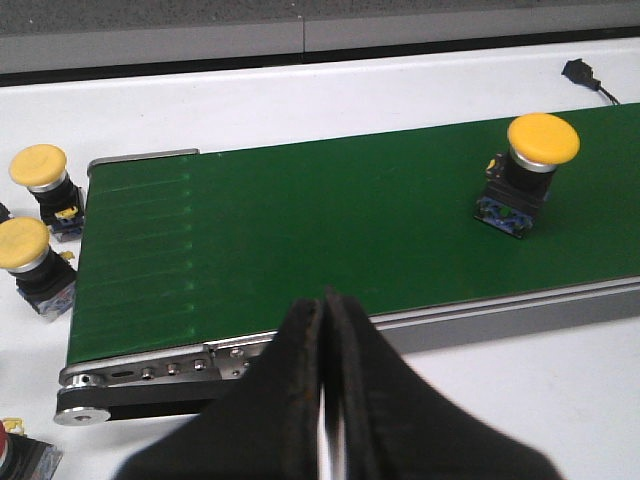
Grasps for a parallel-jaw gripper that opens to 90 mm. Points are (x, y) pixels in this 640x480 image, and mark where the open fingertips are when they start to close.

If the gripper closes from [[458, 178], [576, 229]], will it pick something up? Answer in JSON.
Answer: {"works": false, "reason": "slips"}

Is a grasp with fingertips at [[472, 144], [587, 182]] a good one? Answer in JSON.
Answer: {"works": true}

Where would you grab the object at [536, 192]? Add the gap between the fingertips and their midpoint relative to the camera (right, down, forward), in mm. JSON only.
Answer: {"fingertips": [[478, 149], [576, 190]], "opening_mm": 62, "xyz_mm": [127, -30, 306]}

